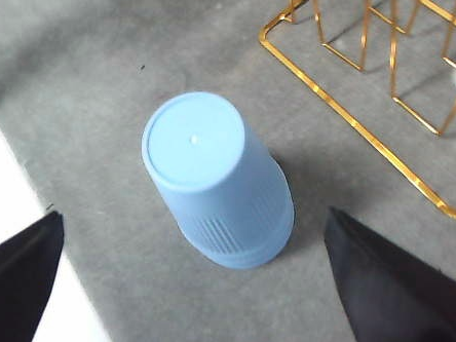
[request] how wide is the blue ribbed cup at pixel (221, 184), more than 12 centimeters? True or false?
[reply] False
